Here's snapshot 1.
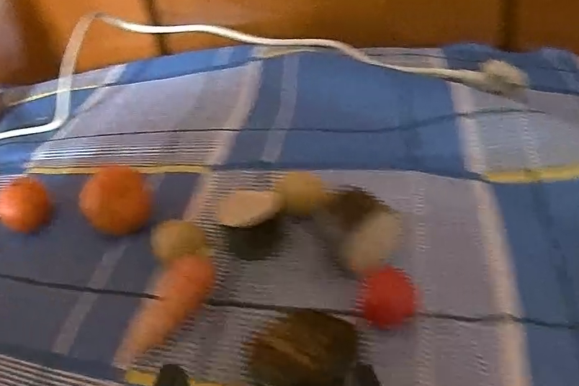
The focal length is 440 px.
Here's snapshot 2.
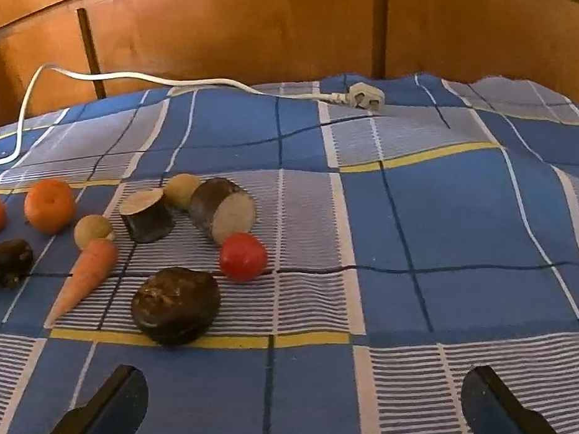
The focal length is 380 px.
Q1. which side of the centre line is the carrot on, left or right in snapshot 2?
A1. left

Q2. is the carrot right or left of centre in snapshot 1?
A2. left

